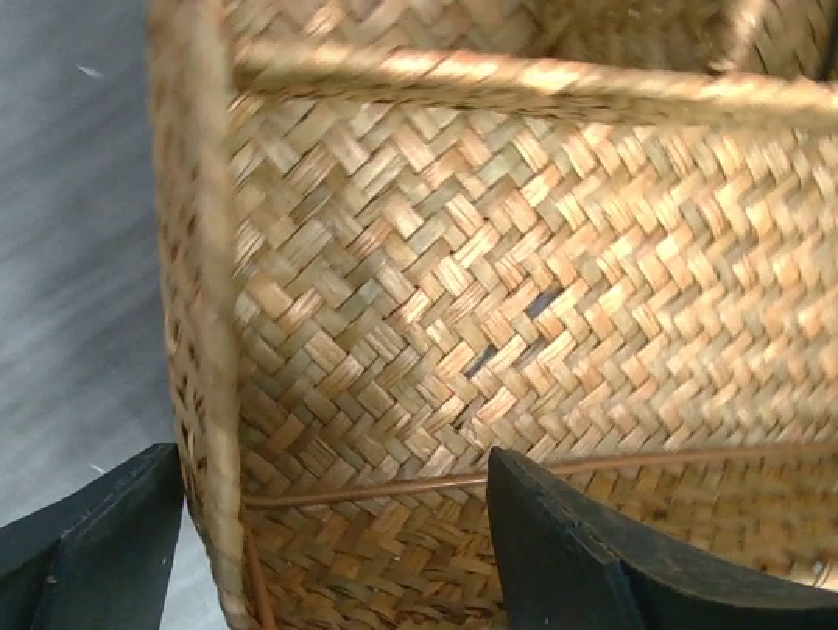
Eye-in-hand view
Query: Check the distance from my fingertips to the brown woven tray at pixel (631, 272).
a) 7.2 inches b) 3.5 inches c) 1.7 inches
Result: b)
